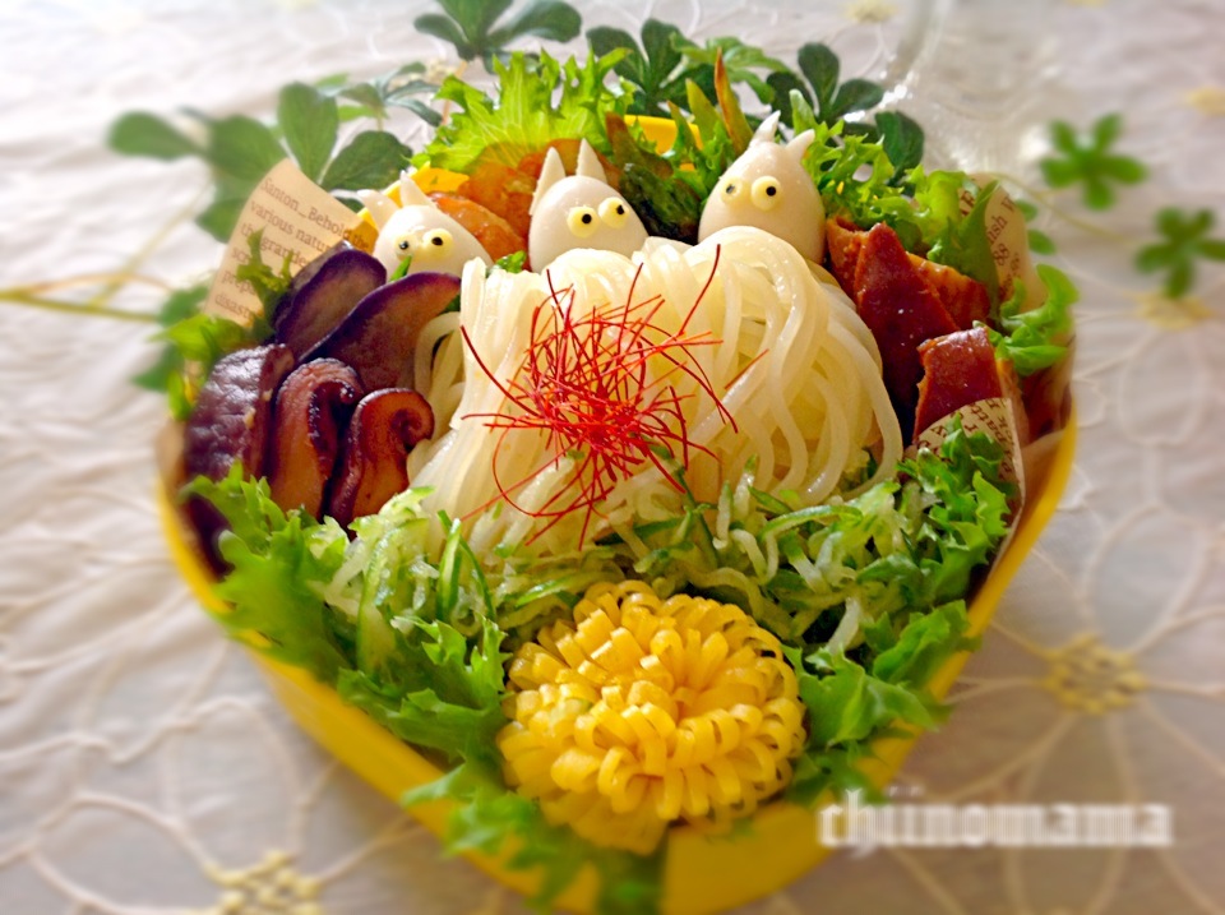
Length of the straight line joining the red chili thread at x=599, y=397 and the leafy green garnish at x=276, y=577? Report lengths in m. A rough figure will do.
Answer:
0.07 metres or so.
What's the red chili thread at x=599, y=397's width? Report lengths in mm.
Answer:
It measures about 50 millimetres.
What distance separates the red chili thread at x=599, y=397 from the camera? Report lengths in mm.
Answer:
Around 314 millimetres.
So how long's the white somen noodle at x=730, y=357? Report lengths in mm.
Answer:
Looks like 86 millimetres.
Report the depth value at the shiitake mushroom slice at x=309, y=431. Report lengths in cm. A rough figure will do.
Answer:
31 centimetres.
